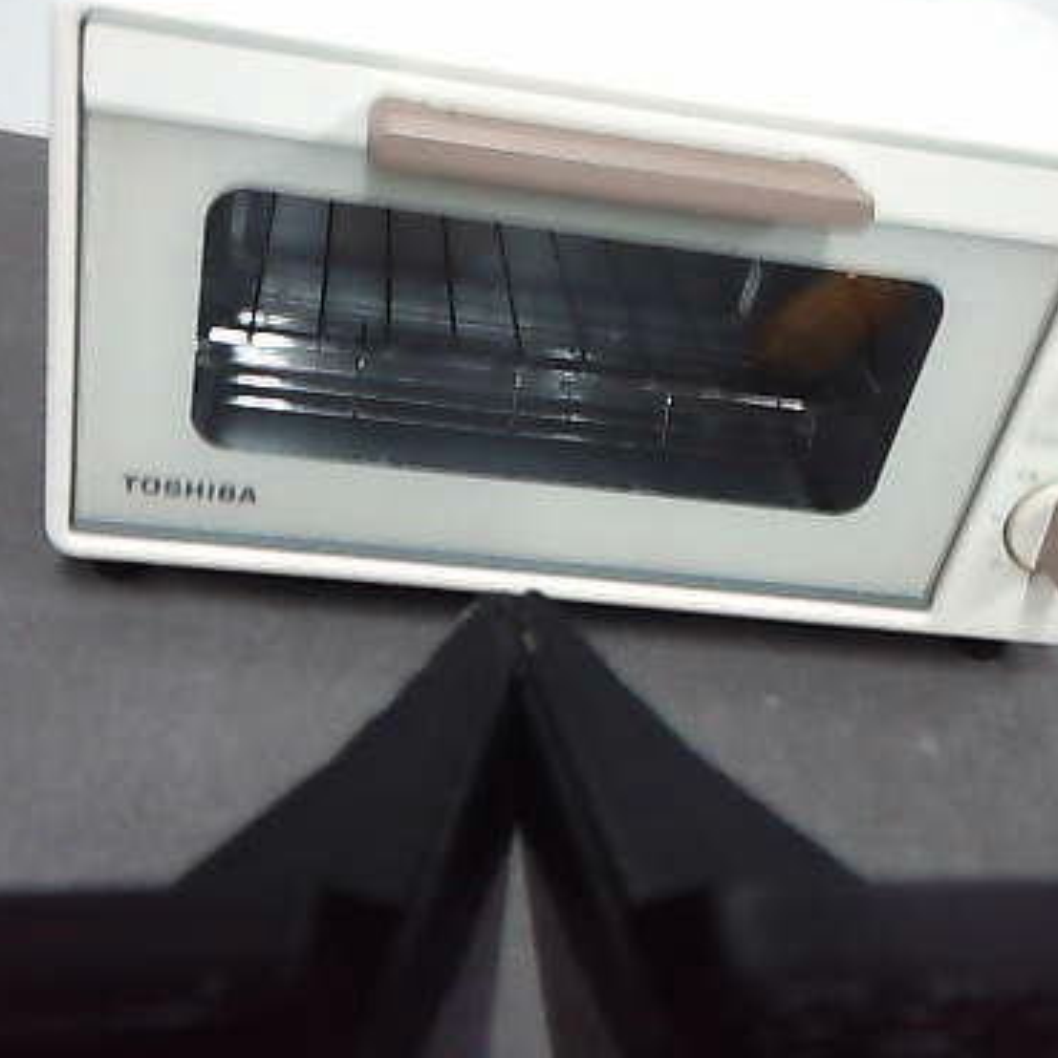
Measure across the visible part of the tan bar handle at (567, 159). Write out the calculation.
True span ≈ 13.8 cm
Endpoints: (371, 131), (873, 205)
Span in pixels = √((873 − 371)² + (205 − 131)²) = 507 px
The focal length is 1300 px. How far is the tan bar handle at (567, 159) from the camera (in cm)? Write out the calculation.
Depth = focal length × true span ÷ span in pixels = 1300 × 13.8 ÷ 507 = 35.4 cm
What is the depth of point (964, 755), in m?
0.45
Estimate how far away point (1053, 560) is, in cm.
43.4
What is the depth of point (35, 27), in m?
0.73
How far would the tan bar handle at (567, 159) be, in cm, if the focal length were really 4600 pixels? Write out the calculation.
Depth = focal length × true span ÷ span in pixels = 4600 × 13.8 ÷ 507 = 125.2 cm
